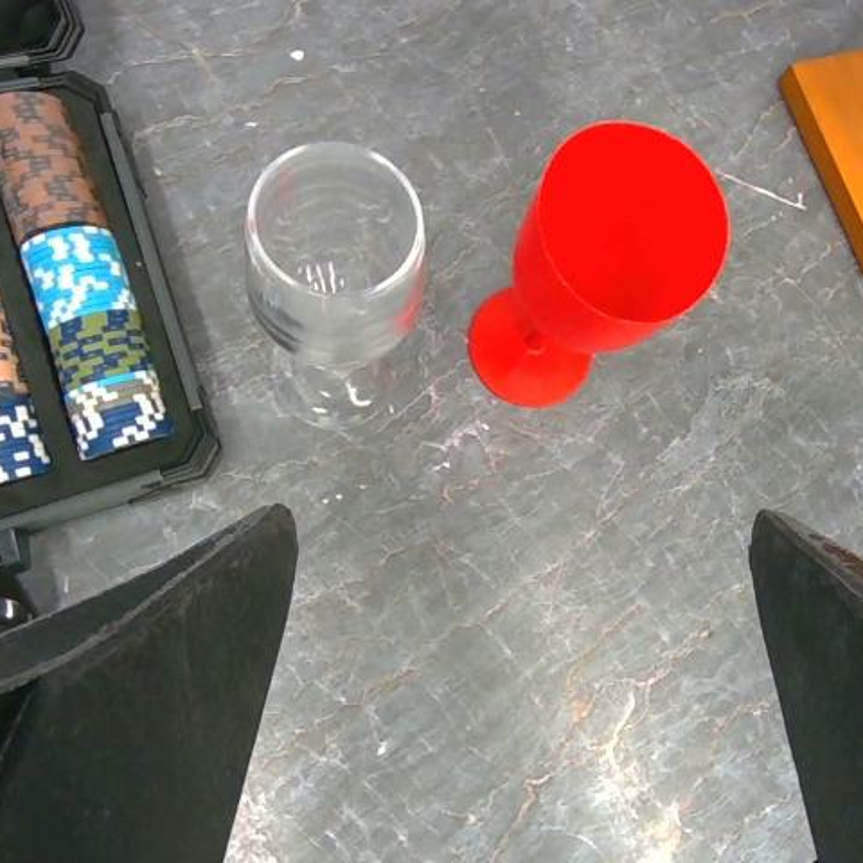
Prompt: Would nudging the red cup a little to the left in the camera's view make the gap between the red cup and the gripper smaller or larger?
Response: smaller

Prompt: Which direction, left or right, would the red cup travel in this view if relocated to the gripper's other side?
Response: left

